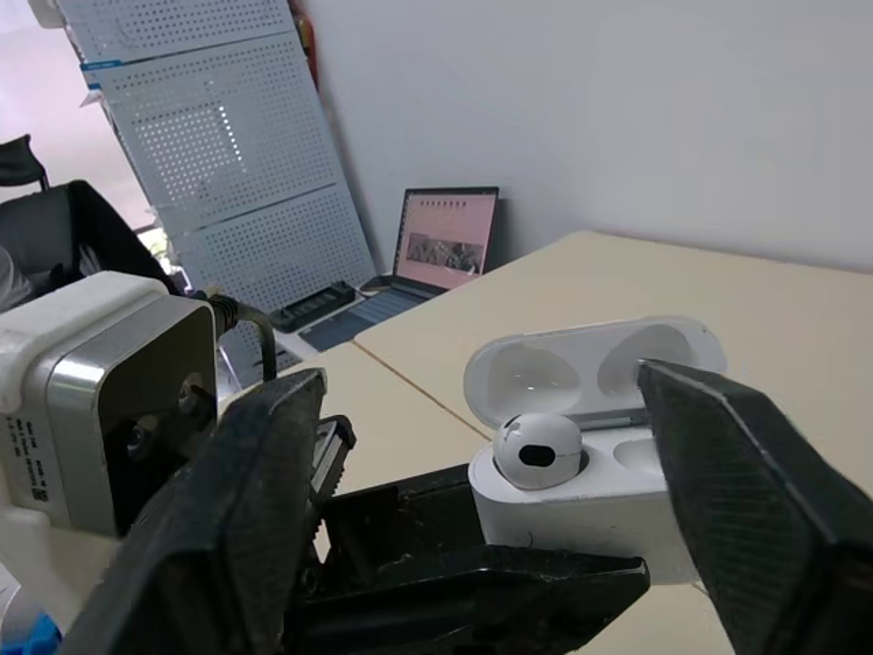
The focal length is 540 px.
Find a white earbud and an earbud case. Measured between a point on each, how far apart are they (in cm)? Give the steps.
White earbud: at (538, 446), depth: about 10.3 cm
Earbud case: at (577, 374), depth: about 11.7 cm
Difference across the image: about 1.7 cm
Depth difference = 11.7 - 10.3 = 1.4 cm
Total distance = sqrt(difference across the image^2 + depth difference^2) = sqrt(1.7^2 + 1.4^2) = 2.2 cm
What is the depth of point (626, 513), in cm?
9.8
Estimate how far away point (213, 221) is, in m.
1.16
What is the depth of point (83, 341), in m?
0.10
